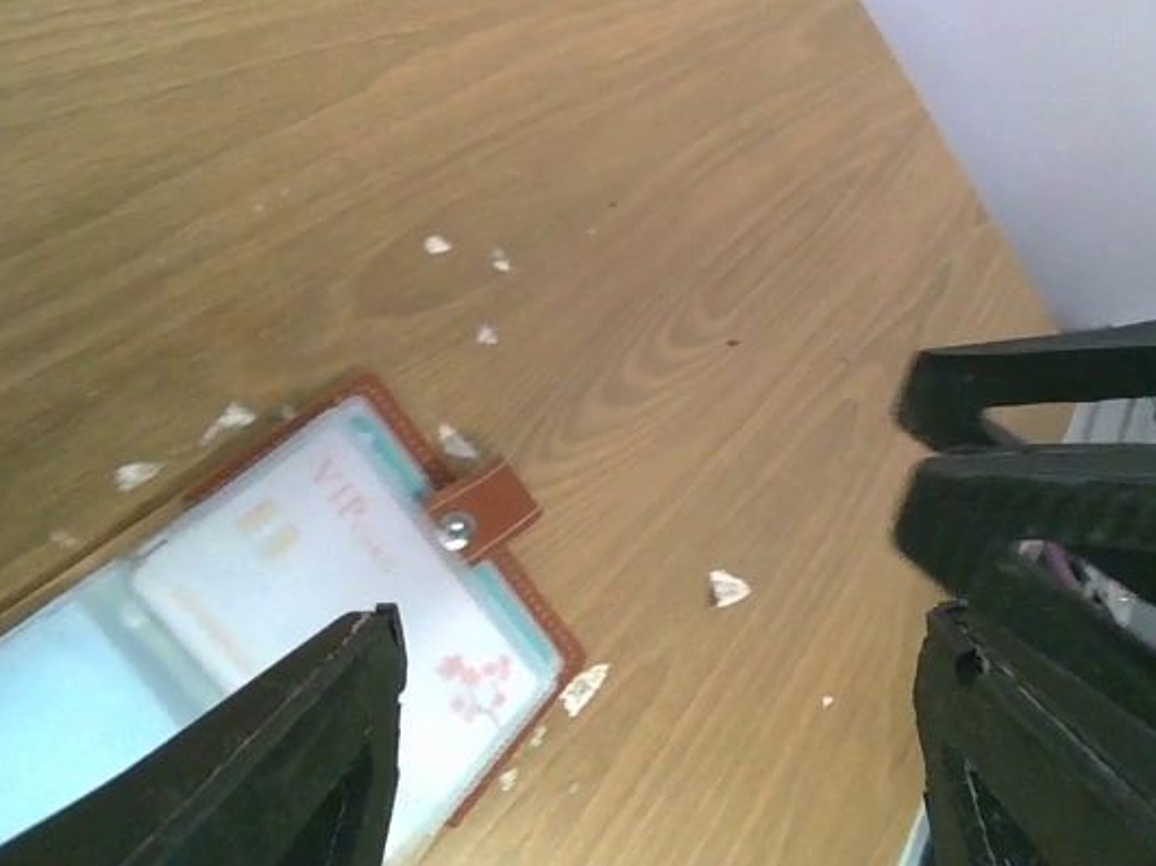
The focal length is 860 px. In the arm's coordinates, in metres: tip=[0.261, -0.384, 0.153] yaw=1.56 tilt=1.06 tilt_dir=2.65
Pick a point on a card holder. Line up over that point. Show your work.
Card holder: pixel (342, 514)
Spot straight below the gripper: (271, 709)
Error right in the picture ~ 0.005 m
Error up in the picture ~ 0.044 m
Picture right, in the arm's axes = (cos(yaw), sin(yaw)) = (cos(1.56), sin(1.56)) = (0.011, 1.000)
Picture up, in the arm's axes = (-sin(yaw), cos(yaw)) = (-1.000, 0.011)
Move = error right * picture right + error up * picture up = 0.005 * (0.011, 1.000) + 0.044 * (-1.000, 0.011) = (-0.044, 0.005) m
Goal = tip + move = (0.261, -0.384) + (-0.044, 0.005) = (0.217, -0.379) m
Length of the move = sqrt((-0.044)**2 + 0.005**2) = 0.044 m
Lined up before moving (within 0.02 m)? 0.044 >= 0.02, so no
